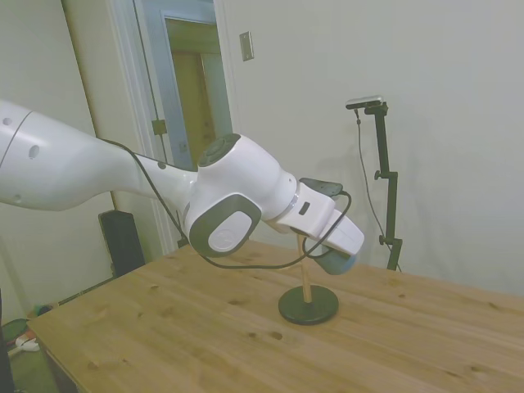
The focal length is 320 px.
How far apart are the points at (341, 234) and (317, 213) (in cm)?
5.1
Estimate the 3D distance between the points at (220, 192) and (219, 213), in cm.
2.8
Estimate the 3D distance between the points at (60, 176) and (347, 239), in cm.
38.1
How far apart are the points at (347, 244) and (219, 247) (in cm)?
19.0
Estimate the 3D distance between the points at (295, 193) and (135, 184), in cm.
24.8
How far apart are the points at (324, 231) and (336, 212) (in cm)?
3.4
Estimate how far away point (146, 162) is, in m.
0.500
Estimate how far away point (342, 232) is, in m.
0.478
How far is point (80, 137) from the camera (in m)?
0.381
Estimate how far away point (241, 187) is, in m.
0.448
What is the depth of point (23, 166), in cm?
33.3
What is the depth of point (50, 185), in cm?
35.0
